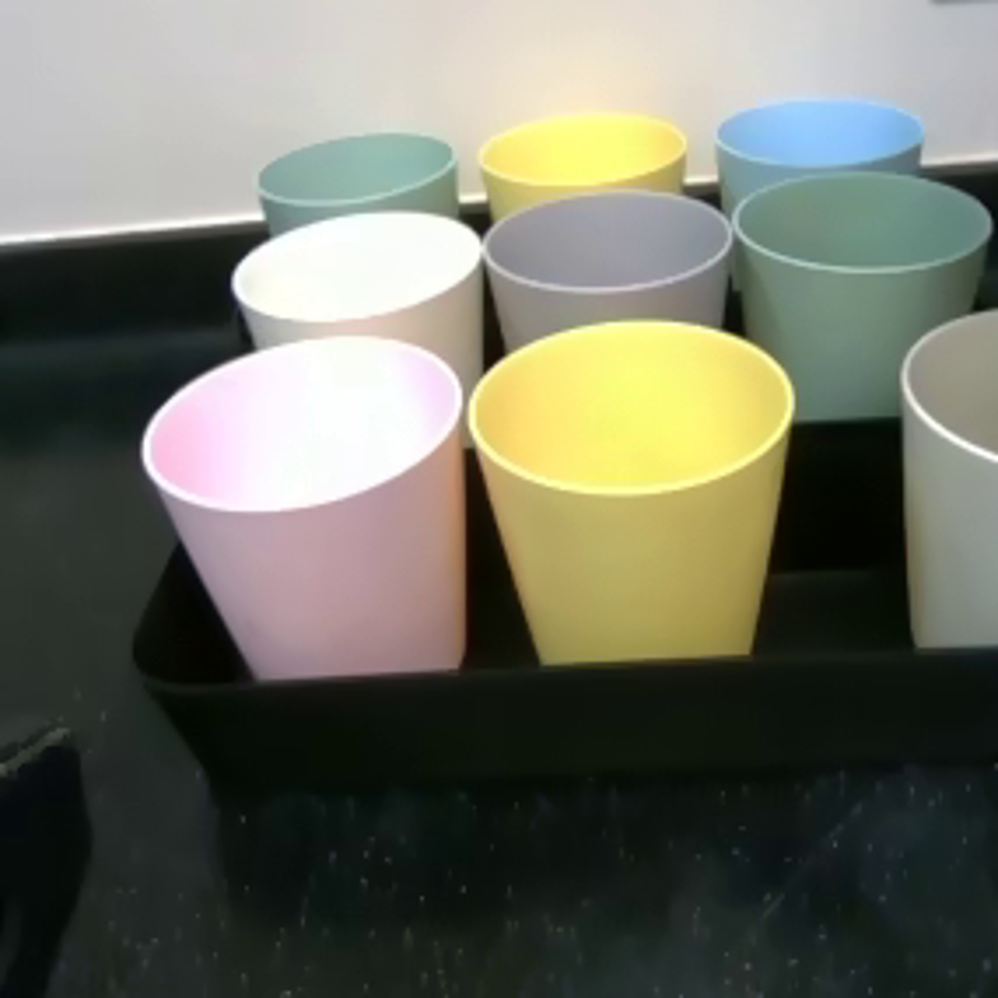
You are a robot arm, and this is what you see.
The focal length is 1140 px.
width of the pink cup at [302, 442] in scene	6.5 centimeters
nearer the camera, the pink cup at [302, 442] or the white cup at [372, 271]	The pink cup
